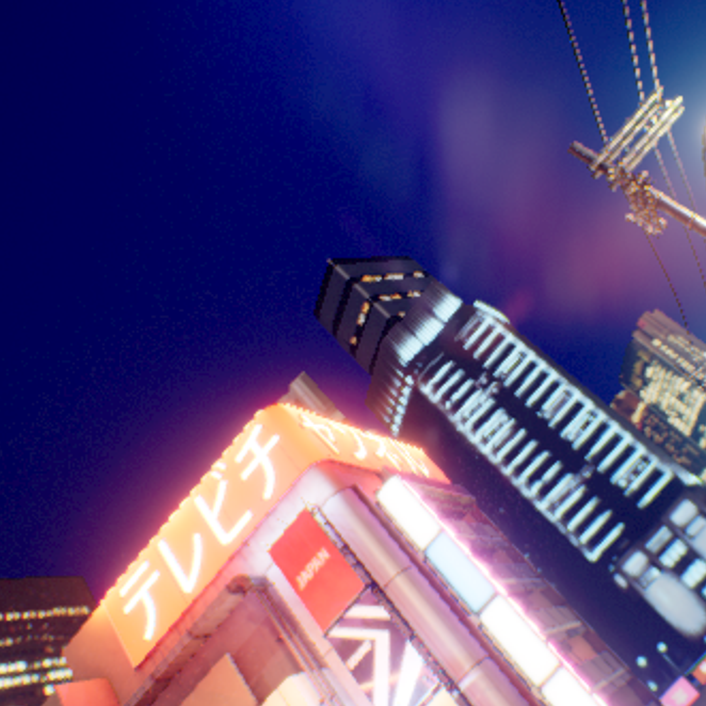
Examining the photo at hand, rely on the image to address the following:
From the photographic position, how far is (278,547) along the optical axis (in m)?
29.0

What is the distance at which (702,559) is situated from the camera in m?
65.9

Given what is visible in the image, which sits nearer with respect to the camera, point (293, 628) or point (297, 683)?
point (297, 683)

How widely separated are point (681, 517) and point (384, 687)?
181ft

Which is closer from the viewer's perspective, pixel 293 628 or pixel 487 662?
pixel 487 662

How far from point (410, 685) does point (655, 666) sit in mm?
54533

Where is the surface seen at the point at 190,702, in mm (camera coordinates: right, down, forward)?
(-6401, 14403, 28549)

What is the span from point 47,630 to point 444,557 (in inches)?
1730

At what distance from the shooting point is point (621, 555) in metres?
70.3

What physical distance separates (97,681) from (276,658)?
954 cm

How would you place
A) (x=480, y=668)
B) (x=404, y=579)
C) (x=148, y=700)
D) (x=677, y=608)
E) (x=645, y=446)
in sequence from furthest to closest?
(x=645, y=446), (x=677, y=608), (x=148, y=700), (x=404, y=579), (x=480, y=668)

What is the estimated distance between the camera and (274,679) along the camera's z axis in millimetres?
28364

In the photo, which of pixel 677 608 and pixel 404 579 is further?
pixel 677 608

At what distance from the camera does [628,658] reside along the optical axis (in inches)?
2648

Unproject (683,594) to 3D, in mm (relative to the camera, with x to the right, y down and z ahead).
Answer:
(34304, 25236, 66071)

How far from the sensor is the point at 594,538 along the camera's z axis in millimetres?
72388

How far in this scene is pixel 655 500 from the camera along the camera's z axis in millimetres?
69998

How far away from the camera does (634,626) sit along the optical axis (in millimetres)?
67776

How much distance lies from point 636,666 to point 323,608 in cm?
5490

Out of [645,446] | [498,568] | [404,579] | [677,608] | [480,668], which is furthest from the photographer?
[645,446]

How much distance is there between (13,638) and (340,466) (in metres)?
41.2

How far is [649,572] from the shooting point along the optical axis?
68359mm

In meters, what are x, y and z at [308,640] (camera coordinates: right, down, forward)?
(-1.66, 11.88, 28.00)
